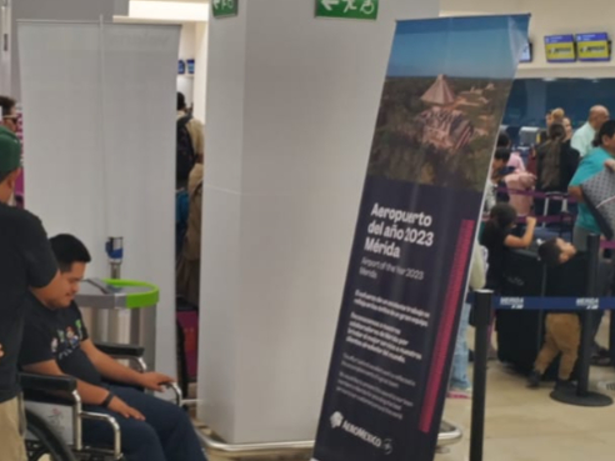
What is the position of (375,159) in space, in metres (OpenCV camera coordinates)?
(0.25, -0.27, 4.51)

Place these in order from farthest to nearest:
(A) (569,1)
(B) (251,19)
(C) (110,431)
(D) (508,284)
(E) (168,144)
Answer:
(A) (569,1)
(D) (508,284)
(E) (168,144)
(B) (251,19)
(C) (110,431)

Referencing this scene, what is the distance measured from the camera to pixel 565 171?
9477mm

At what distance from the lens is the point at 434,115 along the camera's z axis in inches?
166

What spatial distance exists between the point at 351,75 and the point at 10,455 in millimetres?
2324

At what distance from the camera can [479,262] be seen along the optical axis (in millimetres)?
5688

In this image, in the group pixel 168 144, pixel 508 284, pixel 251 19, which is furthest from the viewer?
pixel 508 284

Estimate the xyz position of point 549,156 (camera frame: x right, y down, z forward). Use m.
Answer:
(1.90, -0.59, 9.65)

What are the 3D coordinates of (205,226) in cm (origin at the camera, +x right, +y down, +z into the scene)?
(-44, -2, 506)

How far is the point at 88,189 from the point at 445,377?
216 centimetres

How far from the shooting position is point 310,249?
16.0ft

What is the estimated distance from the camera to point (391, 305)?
4.26m

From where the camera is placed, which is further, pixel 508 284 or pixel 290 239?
pixel 508 284

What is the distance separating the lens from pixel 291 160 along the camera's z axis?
4.78m

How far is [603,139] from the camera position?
6.98 meters

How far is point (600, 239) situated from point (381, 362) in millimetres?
2772

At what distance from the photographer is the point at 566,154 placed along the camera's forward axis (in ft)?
31.2

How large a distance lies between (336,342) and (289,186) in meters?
0.67

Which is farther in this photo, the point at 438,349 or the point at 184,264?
the point at 184,264

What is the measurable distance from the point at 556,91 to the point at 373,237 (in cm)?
1524

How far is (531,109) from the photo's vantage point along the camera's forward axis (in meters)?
19.7

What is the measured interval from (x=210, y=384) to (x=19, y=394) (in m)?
1.82

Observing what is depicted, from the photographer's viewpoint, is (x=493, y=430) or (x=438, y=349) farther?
(x=493, y=430)
